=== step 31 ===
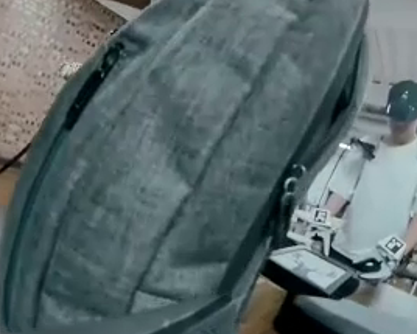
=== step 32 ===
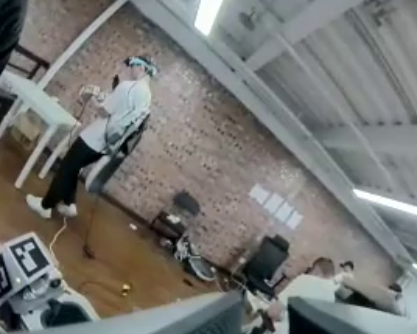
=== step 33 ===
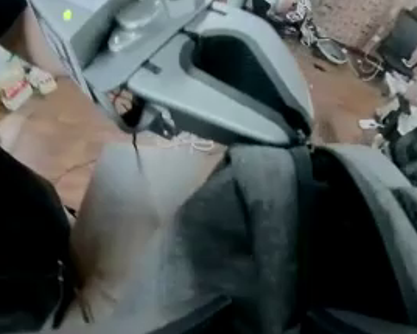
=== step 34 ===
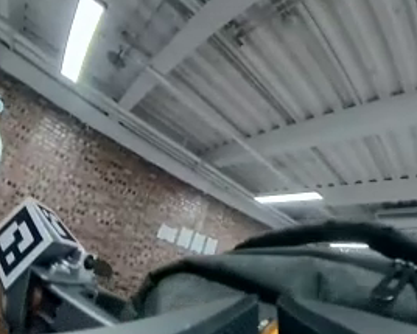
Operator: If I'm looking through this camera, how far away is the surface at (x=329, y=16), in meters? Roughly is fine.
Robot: 1.4 m
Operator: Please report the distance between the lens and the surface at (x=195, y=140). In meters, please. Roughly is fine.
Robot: 3.9 m
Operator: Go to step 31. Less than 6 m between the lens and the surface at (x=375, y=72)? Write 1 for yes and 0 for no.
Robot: 1
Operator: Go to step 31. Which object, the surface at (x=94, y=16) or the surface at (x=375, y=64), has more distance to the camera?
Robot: the surface at (x=94, y=16)
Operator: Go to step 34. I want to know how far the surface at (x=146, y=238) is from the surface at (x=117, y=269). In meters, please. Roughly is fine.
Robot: 0.6 m
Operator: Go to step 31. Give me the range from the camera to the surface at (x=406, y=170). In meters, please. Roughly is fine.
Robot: 0.8 m
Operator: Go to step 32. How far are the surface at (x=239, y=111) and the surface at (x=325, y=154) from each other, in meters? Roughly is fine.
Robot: 1.5 m
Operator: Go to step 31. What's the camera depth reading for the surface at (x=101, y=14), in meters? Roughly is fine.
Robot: 2.9 m
